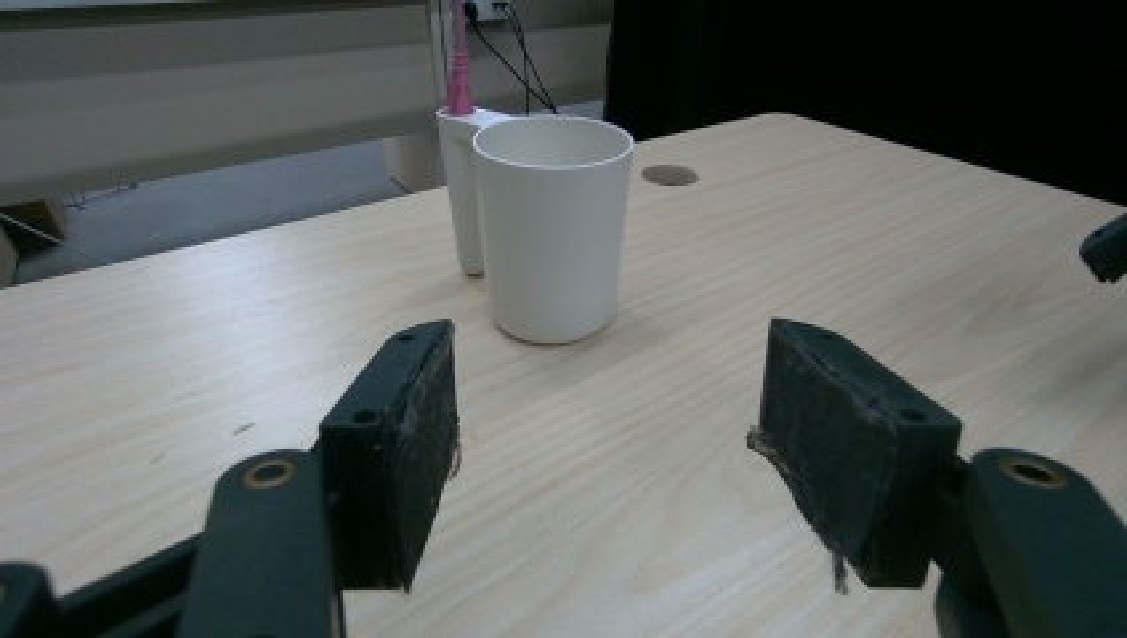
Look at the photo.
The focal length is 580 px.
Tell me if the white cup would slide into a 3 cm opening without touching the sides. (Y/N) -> N
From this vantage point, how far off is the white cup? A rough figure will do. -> 25 cm
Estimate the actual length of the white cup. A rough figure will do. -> 12 cm
